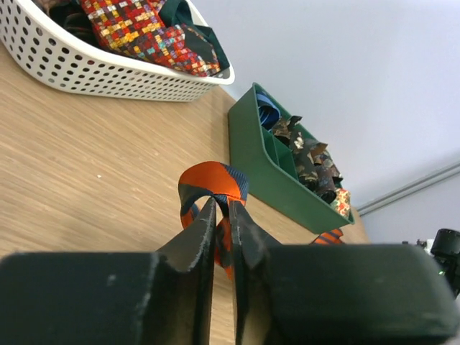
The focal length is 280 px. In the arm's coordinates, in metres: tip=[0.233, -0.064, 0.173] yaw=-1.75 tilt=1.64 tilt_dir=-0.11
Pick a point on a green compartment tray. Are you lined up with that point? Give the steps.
Green compartment tray: pixel (277, 180)
Where the gripper would land if it went straight down: (224, 208)
Gap right in the picture ≈ 0.212 m
Gap up in the picture ≈ 0.232 m
Picture right, in the arm's axes = (cos(yaw), sin(yaw)) = (cos(-1.75), sin(-1.75)) = (-0.178, -0.984)
Picture up, in the arm's axes = (-sin(yaw), cos(yaw)) = (0.984, -0.178)
Move = gap right * picture right + gap up * picture up = 0.212 * (-0.178, -0.984) + 0.232 * (0.984, -0.178) = (0.191, -0.250) m
New position = tip + move = (0.233, -0.064) + (0.191, -0.250) = (0.424, -0.314) m
Distance to move = sqrt(0.191^2 + (-0.250)^2) = 0.315 m
Lined up (within 0.02 m)? 0.315 >= 0.02, so no
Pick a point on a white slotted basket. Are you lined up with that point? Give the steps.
White slotted basket: pixel (108, 72)
Where the gripper would land if it went straight down: (224, 208)
Gap right in the picture ≈ -0.078 m
Gap up in the picture ≈ 0.200 m
Picture right, in the arm's axes = (cos(yaw), sin(yaw)) = (cos(-1.75), sin(-1.75)) = (-0.178, -0.984)
Picture up, in the arm's axes = (-sin(yaw), cos(yaw)) = (0.984, -0.178)
Move = gap right * picture right + gap up * picture up = -0.078 * (-0.178, -0.984) + 0.200 * (0.984, -0.178) = (0.211, 0.041) m
New position = tip + move = (0.233, -0.064) + (0.211, 0.041) = (0.444, -0.023) m
Distance to move = sqrt(0.211^2 + 0.041^2) = 0.215 m
Lined up (within 0.02 m)? 0.215 >= 0.02, so no
